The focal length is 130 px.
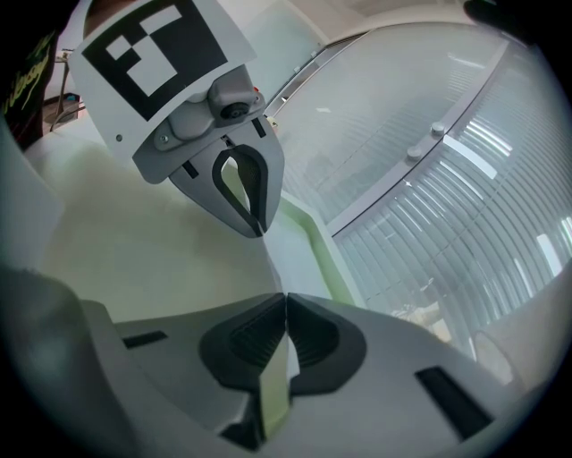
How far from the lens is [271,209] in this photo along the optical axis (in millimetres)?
133

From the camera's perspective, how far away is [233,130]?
81mm

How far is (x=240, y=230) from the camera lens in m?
0.12

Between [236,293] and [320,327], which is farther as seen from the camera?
[236,293]

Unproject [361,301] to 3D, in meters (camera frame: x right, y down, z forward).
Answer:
(0.109, 0.107, 0.168)

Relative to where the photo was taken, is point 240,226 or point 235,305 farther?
point 240,226

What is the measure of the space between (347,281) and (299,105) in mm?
927

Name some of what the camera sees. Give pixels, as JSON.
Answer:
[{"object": "sheet", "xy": [273, 264]}]

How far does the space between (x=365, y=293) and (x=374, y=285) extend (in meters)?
0.02

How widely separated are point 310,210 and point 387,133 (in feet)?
0.97

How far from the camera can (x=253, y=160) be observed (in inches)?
4.29

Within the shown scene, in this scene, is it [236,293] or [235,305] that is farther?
[236,293]

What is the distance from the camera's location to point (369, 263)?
23.2 cm

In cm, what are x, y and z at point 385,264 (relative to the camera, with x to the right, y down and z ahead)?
(18.0, 6.7, 20.9)

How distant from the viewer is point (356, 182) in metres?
0.31

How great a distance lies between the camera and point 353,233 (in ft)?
0.90

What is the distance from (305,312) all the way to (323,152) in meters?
0.47

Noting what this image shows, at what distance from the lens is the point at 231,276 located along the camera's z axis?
0.13 metres
